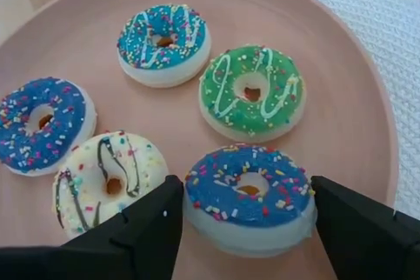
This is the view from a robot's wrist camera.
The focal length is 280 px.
How wide do my fingers need to spread to hold the blue sprinkled mini donut at (248, 198) in cm?
~4.5 cm
Distance, the pink plate at (351, 94) to the blue sprinkled mini donut at (248, 198) in cm?
~6.9 cm
